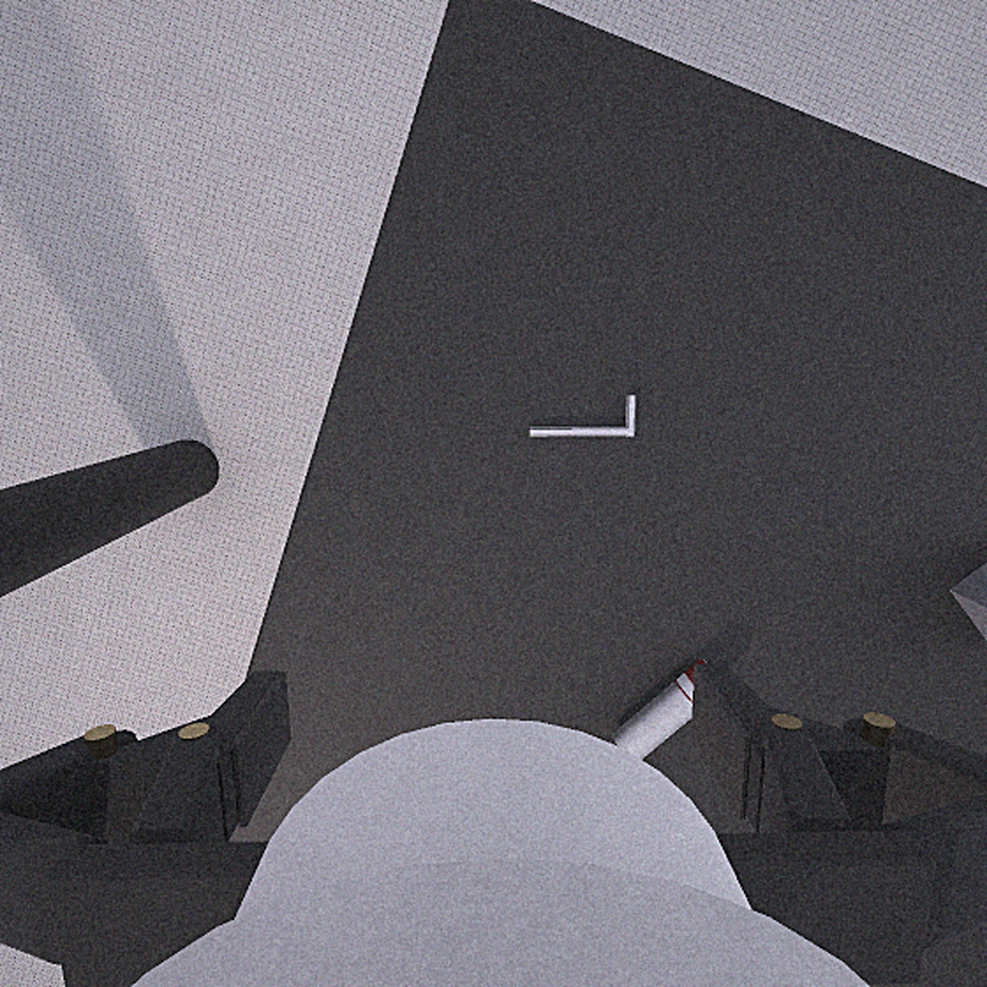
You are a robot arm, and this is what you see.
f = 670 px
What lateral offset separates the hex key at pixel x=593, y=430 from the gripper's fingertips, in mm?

right: 57 millimetres

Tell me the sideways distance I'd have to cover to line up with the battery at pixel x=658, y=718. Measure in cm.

right: 9.7 centimetres

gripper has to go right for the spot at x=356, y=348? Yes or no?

no

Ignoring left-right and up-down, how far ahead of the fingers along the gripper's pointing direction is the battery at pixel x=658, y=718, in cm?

approx. 22.0 centimetres

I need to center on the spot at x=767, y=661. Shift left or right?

right

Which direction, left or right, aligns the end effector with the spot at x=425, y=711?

left

